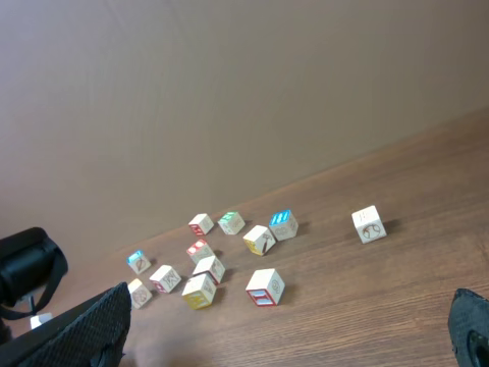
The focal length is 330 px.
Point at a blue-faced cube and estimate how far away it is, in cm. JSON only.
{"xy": [283, 224], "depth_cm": 47.4}
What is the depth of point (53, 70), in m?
0.606
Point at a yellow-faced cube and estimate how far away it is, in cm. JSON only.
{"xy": [199, 291], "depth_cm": 42.3}
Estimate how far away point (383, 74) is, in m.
0.552
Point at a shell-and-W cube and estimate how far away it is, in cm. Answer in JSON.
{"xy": [260, 241], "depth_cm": 47.3}
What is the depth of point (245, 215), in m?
0.626
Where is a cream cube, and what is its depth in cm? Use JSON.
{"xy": [265, 289], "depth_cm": 36.5}
